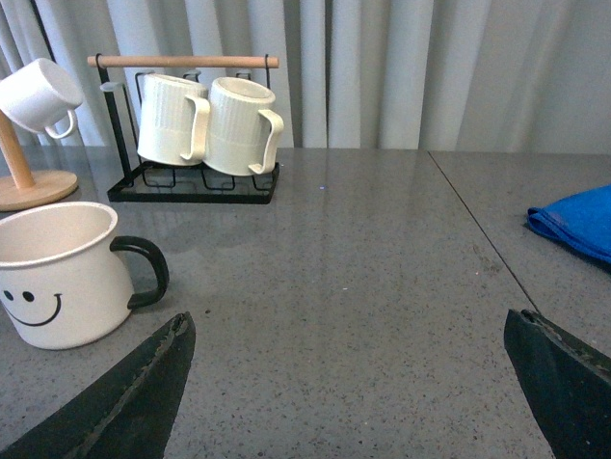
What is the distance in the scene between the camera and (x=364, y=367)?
28.3 centimetres

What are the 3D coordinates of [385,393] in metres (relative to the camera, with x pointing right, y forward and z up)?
(0.056, 0.263, -0.114)

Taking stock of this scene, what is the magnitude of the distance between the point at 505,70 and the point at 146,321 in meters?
0.72

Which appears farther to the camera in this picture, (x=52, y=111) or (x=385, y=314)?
(x=52, y=111)

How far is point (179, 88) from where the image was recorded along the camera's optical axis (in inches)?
17.73

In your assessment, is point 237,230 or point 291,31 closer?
point 237,230

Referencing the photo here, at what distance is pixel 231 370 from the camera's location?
281 millimetres

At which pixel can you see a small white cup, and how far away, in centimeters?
(38, 94), 47.5 centimeters

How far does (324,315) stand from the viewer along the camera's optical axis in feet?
1.09

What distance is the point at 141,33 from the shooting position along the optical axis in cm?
65.9

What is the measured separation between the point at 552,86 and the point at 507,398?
2.221 ft

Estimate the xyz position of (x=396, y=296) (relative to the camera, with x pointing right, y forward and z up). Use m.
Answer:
(0.085, 0.356, -0.062)

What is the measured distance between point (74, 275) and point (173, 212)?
0.25 meters

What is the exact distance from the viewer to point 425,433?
9.36 inches

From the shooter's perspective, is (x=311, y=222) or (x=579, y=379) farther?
(x=311, y=222)

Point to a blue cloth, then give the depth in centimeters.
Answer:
(580,220), 43.5 centimeters

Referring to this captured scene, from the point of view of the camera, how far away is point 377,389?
0.876 ft

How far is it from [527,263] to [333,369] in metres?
0.26

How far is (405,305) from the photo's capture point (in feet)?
1.14
